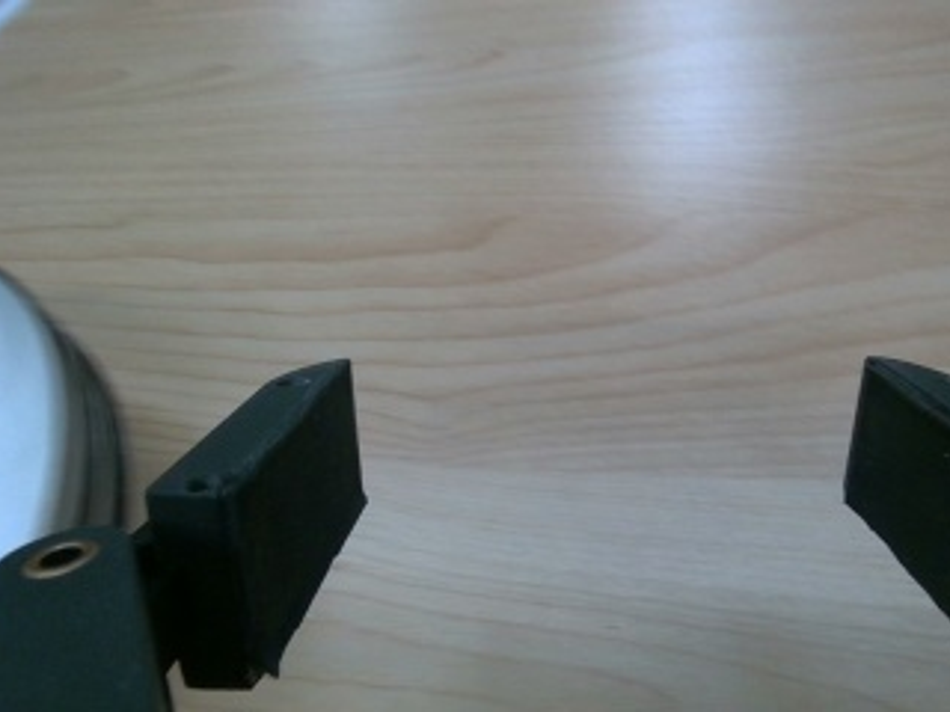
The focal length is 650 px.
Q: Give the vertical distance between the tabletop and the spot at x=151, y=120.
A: 0.000 meters.
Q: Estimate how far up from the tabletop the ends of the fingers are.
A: 0.044 meters.
